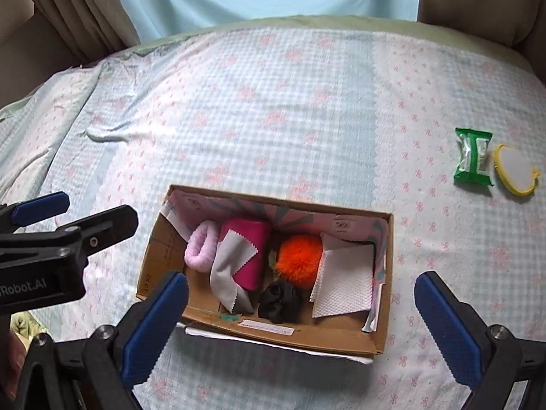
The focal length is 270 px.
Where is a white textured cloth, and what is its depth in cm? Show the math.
Position in the image: (343, 284)
Edges: (340, 315), (344, 240)
Span in the image = sqrt((344 - 340)**2 + (315 - 240)**2) = 75 px
True span ~ 11.0 cm
Distance from the camera = focal length * true span / span in the image = 270 * 11.0 / 75 = 39.6 cm
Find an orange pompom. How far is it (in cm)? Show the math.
Position in the image: (299, 253)
Edges: (292, 284), (305, 234)
Span in the image = sqrt((305 - 292)**2 + (284 - 234)**2) = 52 px
True span ~ 7.0 cm
Distance from the camera = focal length * true span / span in the image = 270 * 7.0 / 52 = 36.3 cm
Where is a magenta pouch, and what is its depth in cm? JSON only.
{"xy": [257, 234], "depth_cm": 36.5}
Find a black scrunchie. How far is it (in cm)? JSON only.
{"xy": [281, 302], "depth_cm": 33.7}
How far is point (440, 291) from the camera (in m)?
0.090
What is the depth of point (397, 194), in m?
0.431
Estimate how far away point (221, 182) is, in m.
0.486
